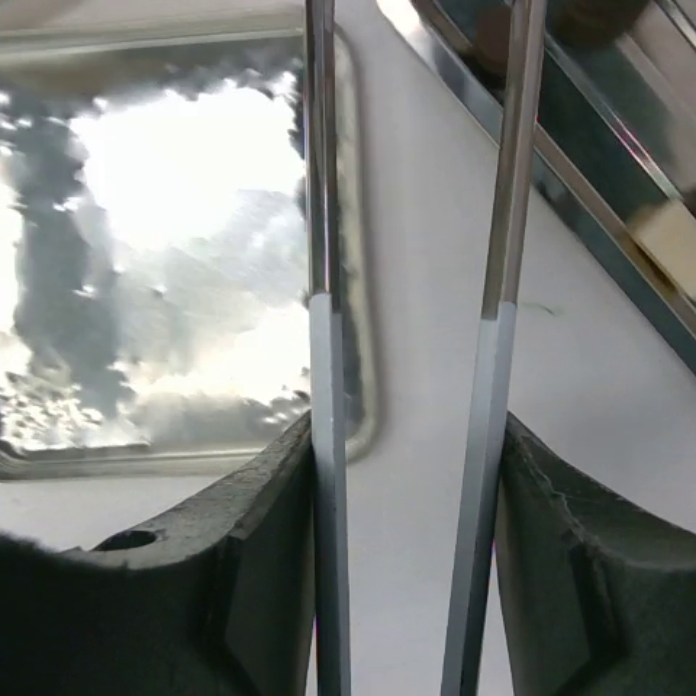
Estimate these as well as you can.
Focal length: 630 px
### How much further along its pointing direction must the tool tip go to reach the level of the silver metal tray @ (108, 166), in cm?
14.0cm

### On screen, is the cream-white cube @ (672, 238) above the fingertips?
yes

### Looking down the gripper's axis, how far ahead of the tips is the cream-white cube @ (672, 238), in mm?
107mm

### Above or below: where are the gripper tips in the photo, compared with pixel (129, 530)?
above

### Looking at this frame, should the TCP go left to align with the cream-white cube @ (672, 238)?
no

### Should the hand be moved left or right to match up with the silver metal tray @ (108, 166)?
left

